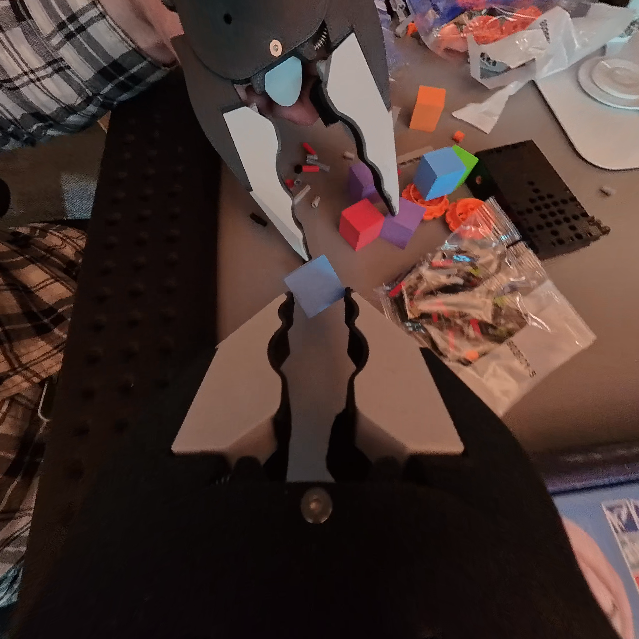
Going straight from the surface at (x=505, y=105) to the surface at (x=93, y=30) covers 37.5cm.
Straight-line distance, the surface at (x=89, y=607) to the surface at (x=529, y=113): 44.1cm.
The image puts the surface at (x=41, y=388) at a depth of 21.4cm.
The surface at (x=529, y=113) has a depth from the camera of 28.6cm.
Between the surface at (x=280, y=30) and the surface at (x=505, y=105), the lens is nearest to the surface at (x=280, y=30).
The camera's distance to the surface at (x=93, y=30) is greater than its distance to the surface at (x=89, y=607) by 15.1cm.
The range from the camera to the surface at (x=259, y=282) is 21.5cm.
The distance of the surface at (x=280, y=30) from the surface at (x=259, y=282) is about 14.2cm.
